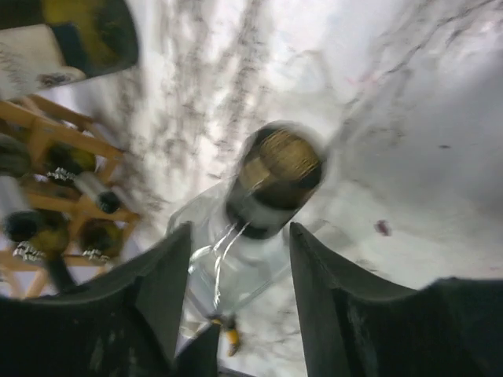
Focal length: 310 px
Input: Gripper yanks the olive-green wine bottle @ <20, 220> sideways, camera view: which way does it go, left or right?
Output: Right.
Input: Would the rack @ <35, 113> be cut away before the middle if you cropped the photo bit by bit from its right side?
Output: No.
